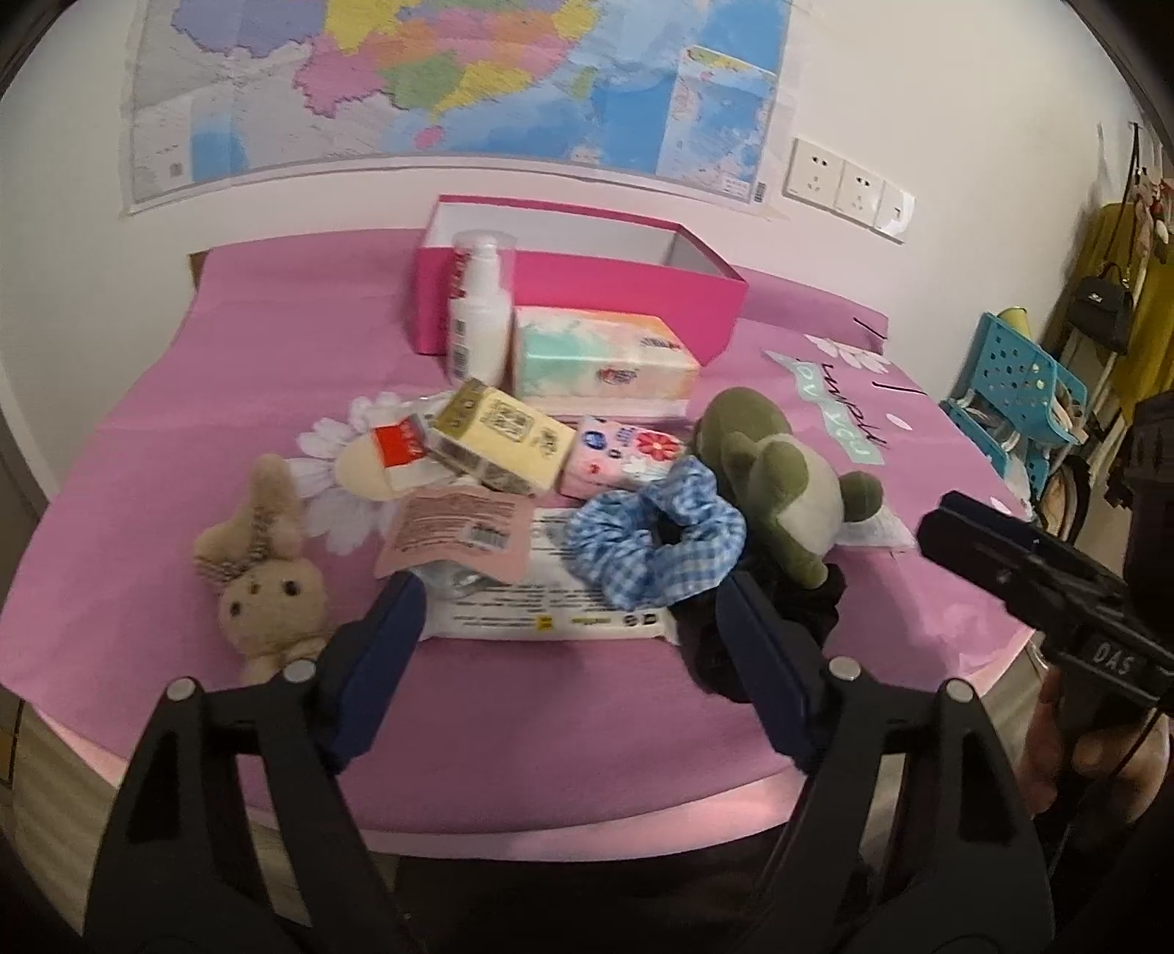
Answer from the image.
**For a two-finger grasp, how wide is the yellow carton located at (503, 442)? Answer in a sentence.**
To grasp the yellow carton located at (503, 442), the gripper must open about 7.3 centimetres.

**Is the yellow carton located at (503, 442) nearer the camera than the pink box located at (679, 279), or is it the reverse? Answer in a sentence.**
In this photo, of the yellow carton located at (503, 442) and the pink box located at (679, 279), the one closer to the camera is the yellow carton.

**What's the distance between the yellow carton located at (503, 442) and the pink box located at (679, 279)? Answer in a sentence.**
distance from the yellow carton located at (503, 442) to the pink box located at (679, 279) is roughly 21.2 centimetres

